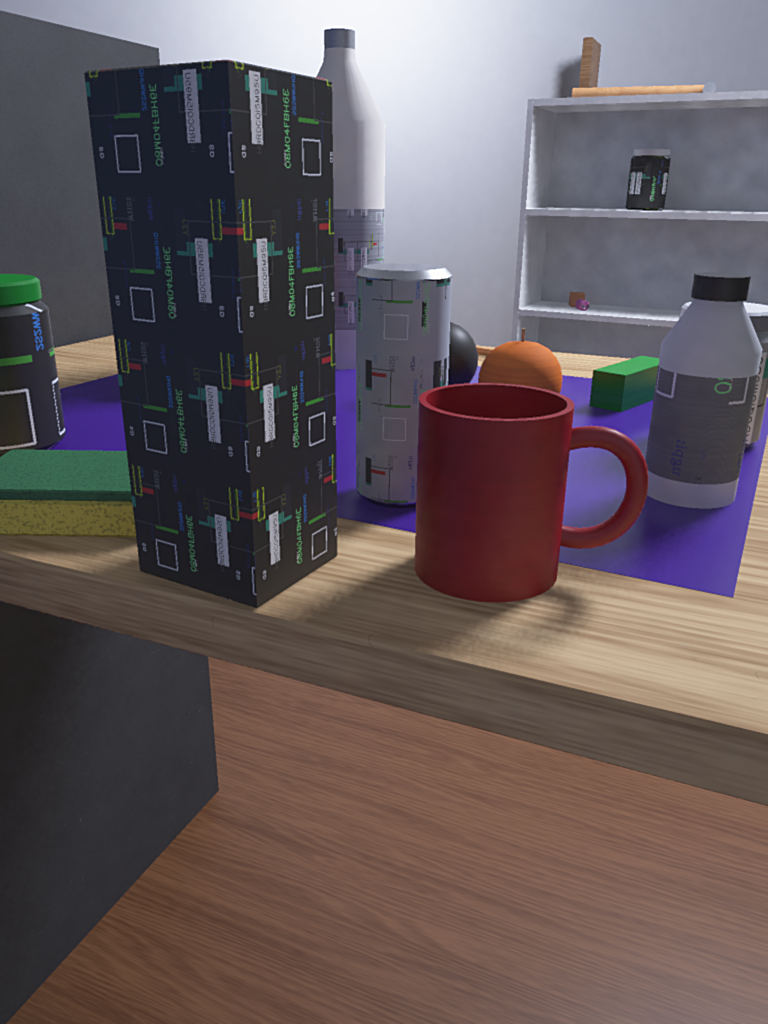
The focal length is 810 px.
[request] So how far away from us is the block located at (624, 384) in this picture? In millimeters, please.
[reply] Approximately 676 mm.
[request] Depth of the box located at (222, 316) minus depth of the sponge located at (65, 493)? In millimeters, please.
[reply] Looks like -104 mm.
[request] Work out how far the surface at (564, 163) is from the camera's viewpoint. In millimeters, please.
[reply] Around 2065 mm.
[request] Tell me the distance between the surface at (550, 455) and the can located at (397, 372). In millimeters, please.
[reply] They're about 124 mm apart.
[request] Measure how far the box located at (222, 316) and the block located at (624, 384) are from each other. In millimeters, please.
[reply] About 447 mm apart.
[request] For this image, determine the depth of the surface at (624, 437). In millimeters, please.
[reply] 362 mm from the camera.
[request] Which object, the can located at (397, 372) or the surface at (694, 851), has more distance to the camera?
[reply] The surface at (694, 851) lies farther out.
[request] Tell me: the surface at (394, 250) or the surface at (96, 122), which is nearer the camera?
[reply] It looks like the surface at (96, 122) is nearer.
